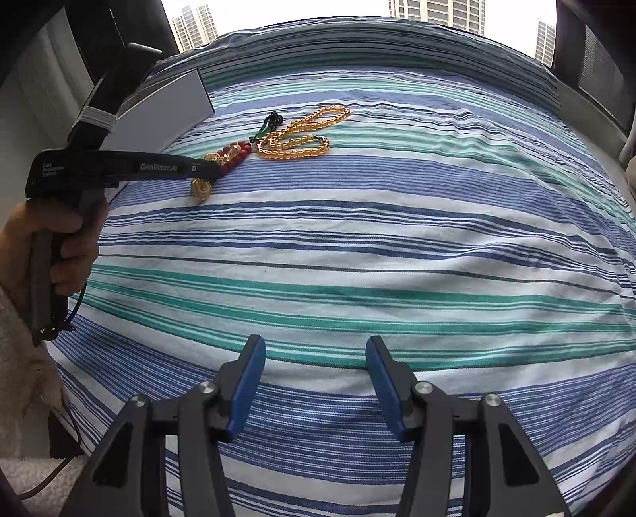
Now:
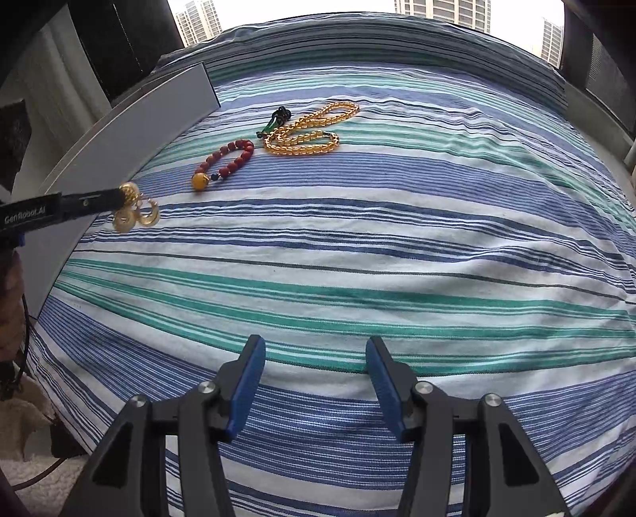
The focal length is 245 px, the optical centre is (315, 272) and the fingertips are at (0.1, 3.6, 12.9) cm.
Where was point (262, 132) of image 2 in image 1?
[254, 137]
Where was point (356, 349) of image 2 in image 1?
[344, 345]
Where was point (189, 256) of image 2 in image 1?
[184, 258]
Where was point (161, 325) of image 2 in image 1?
[158, 325]
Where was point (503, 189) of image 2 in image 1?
[492, 188]
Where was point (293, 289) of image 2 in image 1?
[284, 288]
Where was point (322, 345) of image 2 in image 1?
[312, 341]
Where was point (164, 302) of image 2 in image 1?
[161, 303]
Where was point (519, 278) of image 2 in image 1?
[508, 274]
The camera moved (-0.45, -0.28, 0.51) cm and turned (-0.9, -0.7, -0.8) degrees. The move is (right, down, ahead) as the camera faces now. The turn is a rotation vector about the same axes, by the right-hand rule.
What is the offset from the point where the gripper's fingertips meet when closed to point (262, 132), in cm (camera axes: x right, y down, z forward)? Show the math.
Same point in image 1: (254, 137)
Lens distortion: too large to triangulate
Estimated depth ≈ 23.7 cm
Right of the camera ≈ -6.0 cm
Down from the camera ≈ -15.7 cm
Offset = (right, down, depth) - fingertips = (-6.0, -15.7, 23.7) - (0.1, 3.6, 12.9) = (-6.1, -19.3, 10.8) cm
Between the fingers? no
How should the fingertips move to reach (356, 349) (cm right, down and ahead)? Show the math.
Same point in image 1: (344, 345)
Lens distortion: small
Corrected for the turn = (344, 345) rotated by (0.9, 0.7, 0.8) degrees = (346, 341)
Parallax in x = 346 - 356 = -10 px
Pixels from centre = 346 - 315 = 31 px
Depth = (focal length * move right - pixels from centre * move ahead) / parallax = (245 * (-0.45) - 31 * 0.51) / (-10) = (-110.25 - 15.81) / (-10) = -126.06 / (-10) = 12.6 cm
Right of the camera ≈ 2.2 cm
Down from the camera ≈ 4.1 cm
Offset = (right, down, depth) - fingertips = (2.2, 4.1, 12.6) - (0.1, 3.6, 12.9) = (2.1, 0.5, -0.3) cm
Between the fingers? maybe
